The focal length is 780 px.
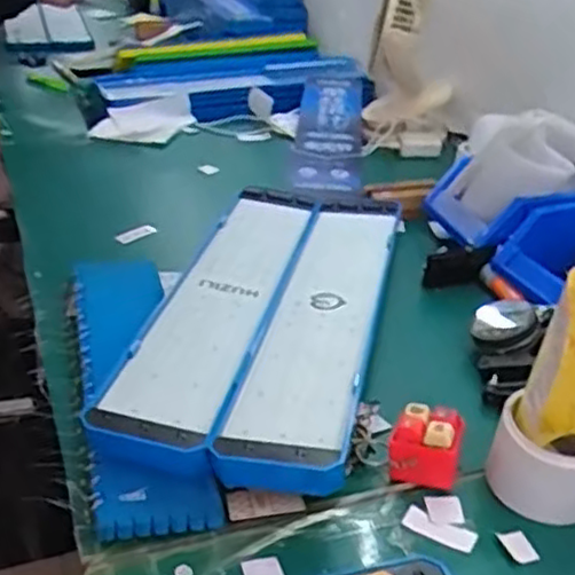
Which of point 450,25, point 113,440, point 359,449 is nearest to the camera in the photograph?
point 113,440

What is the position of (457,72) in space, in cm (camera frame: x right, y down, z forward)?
(27.4, -34.5, 131.1)

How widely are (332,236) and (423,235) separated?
0.517ft

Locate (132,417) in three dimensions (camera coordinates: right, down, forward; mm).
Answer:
(-109, 91, 539)

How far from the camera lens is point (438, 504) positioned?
20.83 inches

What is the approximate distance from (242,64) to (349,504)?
4.851 feet

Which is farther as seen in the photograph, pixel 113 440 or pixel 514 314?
pixel 514 314

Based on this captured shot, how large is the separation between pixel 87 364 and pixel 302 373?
0.186 meters

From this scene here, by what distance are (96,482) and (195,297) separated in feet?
0.759

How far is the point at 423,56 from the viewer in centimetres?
118.2

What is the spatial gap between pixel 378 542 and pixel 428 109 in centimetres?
83.3

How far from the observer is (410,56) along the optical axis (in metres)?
1.170

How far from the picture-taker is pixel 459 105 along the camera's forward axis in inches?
47.56

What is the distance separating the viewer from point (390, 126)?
3.923 feet

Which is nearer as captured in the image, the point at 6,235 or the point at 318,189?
the point at 318,189

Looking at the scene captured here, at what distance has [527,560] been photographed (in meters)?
0.490

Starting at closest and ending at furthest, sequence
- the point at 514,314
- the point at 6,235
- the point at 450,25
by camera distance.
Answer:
the point at 514,314 < the point at 450,25 < the point at 6,235

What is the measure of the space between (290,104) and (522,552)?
1.116m

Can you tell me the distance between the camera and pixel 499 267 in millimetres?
802

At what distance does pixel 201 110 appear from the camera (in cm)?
147.0

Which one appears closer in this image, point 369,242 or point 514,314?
point 514,314

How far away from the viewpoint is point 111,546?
1.578 feet

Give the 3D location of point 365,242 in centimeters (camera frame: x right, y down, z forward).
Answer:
(7.9, -4.5, 80.7)
